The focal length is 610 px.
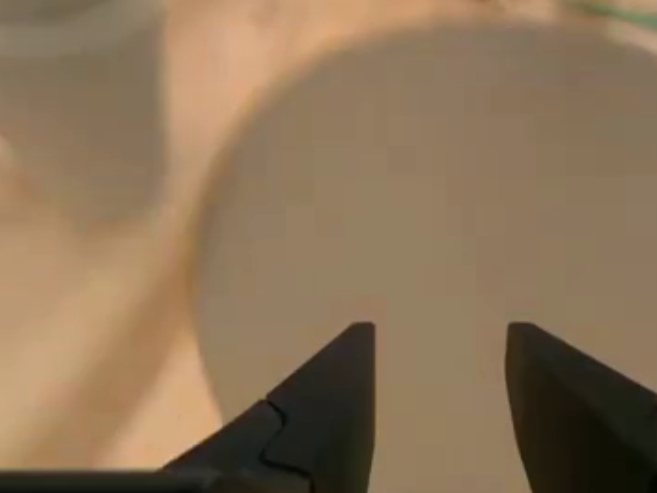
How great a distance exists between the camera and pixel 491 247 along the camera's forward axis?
0.294 meters

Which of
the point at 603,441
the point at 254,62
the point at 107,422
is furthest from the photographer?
the point at 254,62

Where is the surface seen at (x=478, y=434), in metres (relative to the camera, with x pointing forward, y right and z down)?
(0.239, 0.061, 0.076)

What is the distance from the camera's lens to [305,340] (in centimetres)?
26.1

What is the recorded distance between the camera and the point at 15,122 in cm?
23.3

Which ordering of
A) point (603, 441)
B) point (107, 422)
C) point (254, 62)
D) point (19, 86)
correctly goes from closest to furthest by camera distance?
point (603, 441) < point (19, 86) < point (107, 422) < point (254, 62)

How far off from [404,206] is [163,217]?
0.117 metres

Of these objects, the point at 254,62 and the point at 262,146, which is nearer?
the point at 262,146

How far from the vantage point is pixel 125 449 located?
23.3 centimetres

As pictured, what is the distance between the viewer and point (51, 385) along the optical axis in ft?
0.808

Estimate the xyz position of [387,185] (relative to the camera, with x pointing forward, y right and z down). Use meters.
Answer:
(0.315, 0.031, -0.032)

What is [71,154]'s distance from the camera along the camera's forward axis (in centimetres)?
25.1

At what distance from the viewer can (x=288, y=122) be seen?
1.111ft

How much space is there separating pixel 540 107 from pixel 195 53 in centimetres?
21.0

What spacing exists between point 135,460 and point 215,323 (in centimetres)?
6.2

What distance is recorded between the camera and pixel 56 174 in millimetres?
260

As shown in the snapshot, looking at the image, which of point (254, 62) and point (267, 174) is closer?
point (267, 174)

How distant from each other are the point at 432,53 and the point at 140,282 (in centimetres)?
23.0

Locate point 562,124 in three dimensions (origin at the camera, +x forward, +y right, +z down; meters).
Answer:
(0.350, 0.140, -0.073)

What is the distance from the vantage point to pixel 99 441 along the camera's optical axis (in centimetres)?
23.4

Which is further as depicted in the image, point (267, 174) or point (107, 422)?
point (267, 174)

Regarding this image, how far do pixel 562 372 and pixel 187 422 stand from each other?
18.7cm

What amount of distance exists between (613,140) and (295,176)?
18.9cm
